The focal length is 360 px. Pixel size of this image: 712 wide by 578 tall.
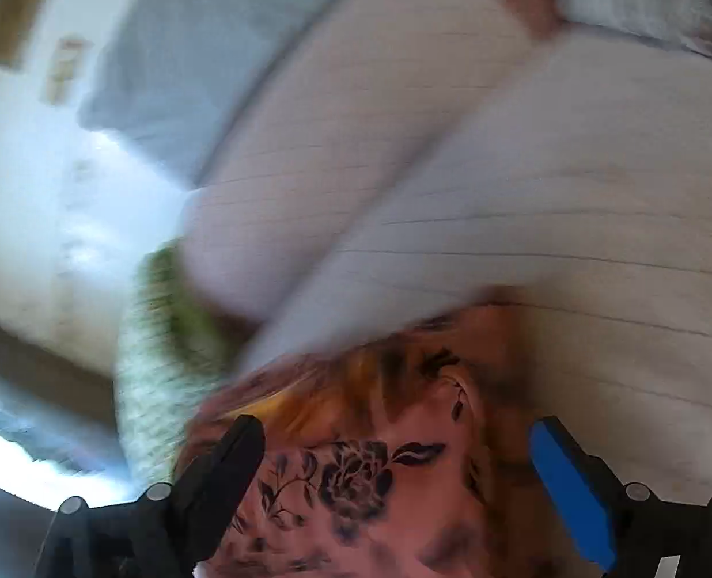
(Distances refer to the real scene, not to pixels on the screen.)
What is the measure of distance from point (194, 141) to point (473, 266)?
456 millimetres

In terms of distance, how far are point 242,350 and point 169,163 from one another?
363 mm

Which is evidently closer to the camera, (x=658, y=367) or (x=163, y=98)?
(x=658, y=367)

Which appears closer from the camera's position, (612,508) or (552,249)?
(612,508)

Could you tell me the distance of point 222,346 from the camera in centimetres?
59.3

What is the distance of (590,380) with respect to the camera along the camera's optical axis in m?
0.165

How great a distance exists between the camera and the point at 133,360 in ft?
1.871

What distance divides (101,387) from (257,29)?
1300mm

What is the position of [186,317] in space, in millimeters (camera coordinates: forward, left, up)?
(583, 305, -46)

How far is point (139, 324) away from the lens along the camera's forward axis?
1.875ft

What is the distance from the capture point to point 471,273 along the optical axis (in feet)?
0.931

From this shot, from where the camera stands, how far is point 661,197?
0.165m

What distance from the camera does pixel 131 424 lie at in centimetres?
59.0

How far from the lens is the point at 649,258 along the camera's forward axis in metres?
0.161

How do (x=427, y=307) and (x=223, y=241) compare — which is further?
(x=223, y=241)

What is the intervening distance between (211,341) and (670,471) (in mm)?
621

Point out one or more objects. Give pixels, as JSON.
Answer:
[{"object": "garment", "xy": [364, 487]}]

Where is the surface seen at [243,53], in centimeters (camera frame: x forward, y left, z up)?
(38.8, 16.0, 32.1)
